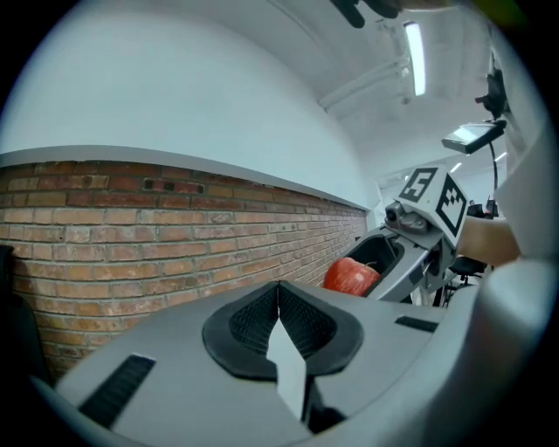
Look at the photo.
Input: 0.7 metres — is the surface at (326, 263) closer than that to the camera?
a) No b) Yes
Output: a
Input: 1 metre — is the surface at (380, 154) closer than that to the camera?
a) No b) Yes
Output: a
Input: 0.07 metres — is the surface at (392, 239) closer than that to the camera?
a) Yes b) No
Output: b
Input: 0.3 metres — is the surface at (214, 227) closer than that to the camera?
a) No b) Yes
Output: a
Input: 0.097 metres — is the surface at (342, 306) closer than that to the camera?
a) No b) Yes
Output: b
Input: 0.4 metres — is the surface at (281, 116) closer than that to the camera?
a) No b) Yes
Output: a
